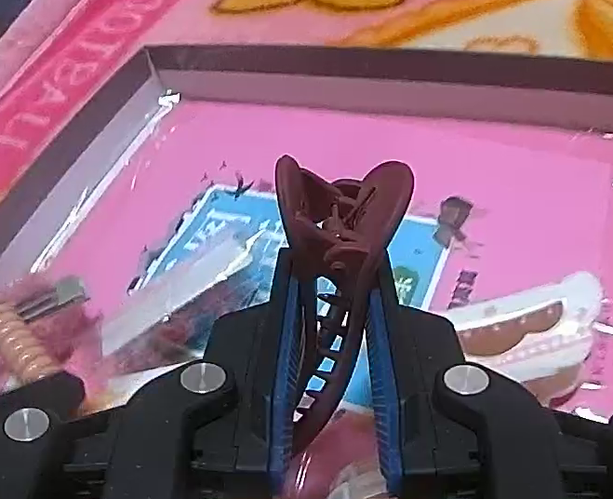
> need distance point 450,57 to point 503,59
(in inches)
1.0
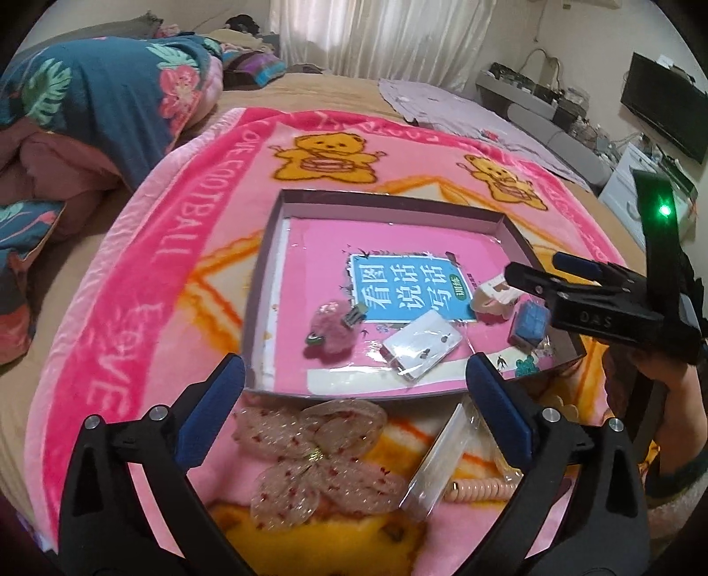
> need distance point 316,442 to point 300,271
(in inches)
6.4
